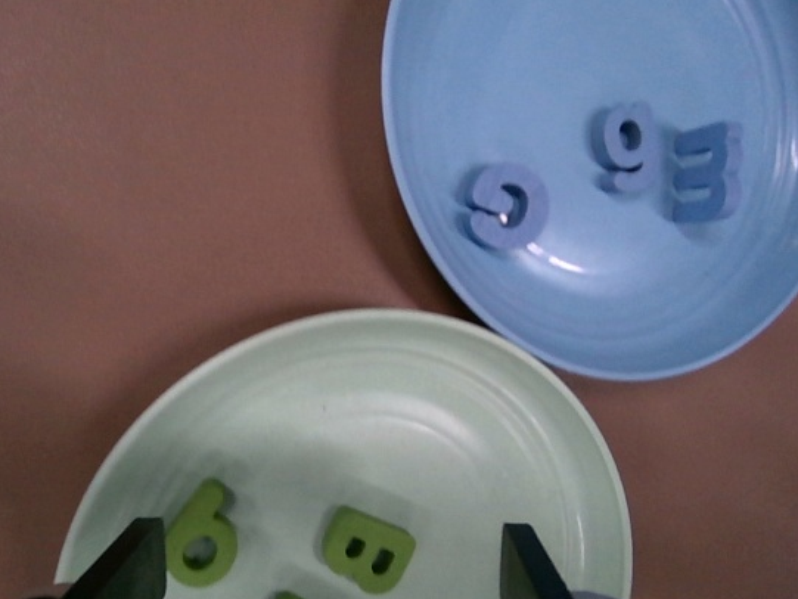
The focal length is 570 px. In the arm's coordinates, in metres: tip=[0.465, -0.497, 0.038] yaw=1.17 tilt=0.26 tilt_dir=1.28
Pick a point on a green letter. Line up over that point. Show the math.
Green letter: pixel (368, 549)
Going straight down, the gripper lands at: (311, 501)
Error right in the image ≈ 0.019 m
Error up in the image ≈ -0.016 m
Image right, in the arm's axes = (cos(yaw), sin(yaw)) = (cos(1.17), sin(1.17)) = (0.390, 0.921)
Image up, in the arm's axes = (-sin(yaw), cos(yaw)) = (-0.921, 0.390)
Move = error right * image right + error up * image up = 0.019 * (0.390, 0.921) + (-0.016) * (-0.921, 0.390) = (0.022, 0.011) m
Target = tip + move = (0.465, -0.497) + (0.022, 0.011) = (0.487, -0.486) m
Length of the move = sqrt(0.022^2 + 0.011^2) = 0.025 m
Lined up before the move (within 0.02 m)? 0.025 >= 0.02, so no
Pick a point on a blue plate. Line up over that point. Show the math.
Blue plate: pixel (502, 62)
Going straight down, the gripper lands at: (311, 501)
Error right in the image ≈ 0.076 m
Error up in the image ≈ 0.158 m
Image right, in the arm's axes = (cos(yaw), sin(yaw)) = (cos(1.17), sin(1.17)) = (0.390, 0.921)
Image up, in the arm's axes = (-sin(yaw), cos(yaw)) = (-0.921, 0.390)
Move = error right * image right + error up * image up = 0.076 * (0.390, 0.921) + 0.158 * (-0.921, 0.390) = (-0.116, 0.132) m
Target = tip + move = (0.465, -0.497) + (-0.116, 0.132) = (0.349, -0.365) m
Length of the move = sqrt((-0.116)^2 + 0.132^2) = 0.176 m
Lined up before the move (within 0.02 m)? 0.176 >= 0.02, so no
